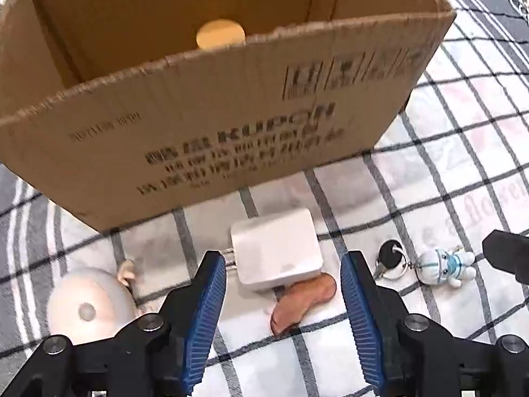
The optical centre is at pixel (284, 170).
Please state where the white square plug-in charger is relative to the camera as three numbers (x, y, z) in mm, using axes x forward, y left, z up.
(207, 4, -46)
